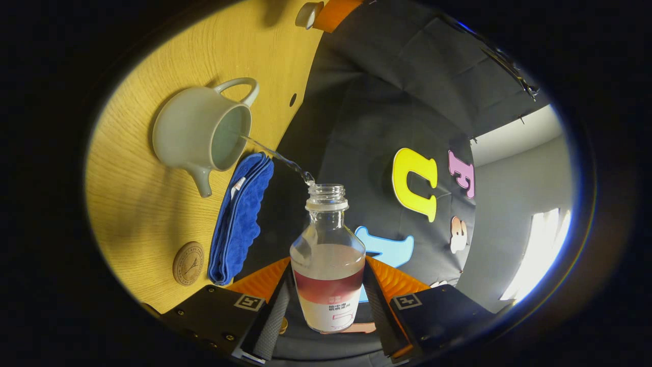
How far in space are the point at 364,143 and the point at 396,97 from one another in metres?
0.352

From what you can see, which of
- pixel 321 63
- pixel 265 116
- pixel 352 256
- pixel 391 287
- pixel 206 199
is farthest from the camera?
pixel 321 63

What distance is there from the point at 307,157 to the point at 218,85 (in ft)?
1.548

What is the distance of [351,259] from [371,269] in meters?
0.024

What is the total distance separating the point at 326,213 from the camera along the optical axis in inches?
4.22

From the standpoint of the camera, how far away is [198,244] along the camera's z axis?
18.3 cm

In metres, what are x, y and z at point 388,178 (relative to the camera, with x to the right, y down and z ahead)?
(0.243, -0.040, 0.614)

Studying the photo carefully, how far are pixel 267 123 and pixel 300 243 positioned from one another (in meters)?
0.370

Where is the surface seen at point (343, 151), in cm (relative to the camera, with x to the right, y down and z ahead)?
(6.1, -15.6, 60.2)

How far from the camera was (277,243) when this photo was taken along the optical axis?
1.510ft

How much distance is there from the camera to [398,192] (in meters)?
0.591

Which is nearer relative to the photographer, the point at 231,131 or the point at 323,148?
the point at 231,131

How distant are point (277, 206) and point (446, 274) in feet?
3.105

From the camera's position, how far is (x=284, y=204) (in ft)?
1.646

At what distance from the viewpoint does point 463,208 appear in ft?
2.419

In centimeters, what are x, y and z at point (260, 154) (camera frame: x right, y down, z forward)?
(-14.8, -8.4, 33.5)

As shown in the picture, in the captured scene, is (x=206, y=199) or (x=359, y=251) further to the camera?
(x=206, y=199)

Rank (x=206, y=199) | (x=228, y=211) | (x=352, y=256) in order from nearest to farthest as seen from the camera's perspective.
1. (x=352, y=256)
2. (x=206, y=199)
3. (x=228, y=211)

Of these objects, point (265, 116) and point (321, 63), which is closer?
point (265, 116)

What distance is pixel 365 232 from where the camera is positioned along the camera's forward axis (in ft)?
1.727

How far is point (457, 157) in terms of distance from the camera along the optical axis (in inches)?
31.03

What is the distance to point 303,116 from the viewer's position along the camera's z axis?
592 millimetres
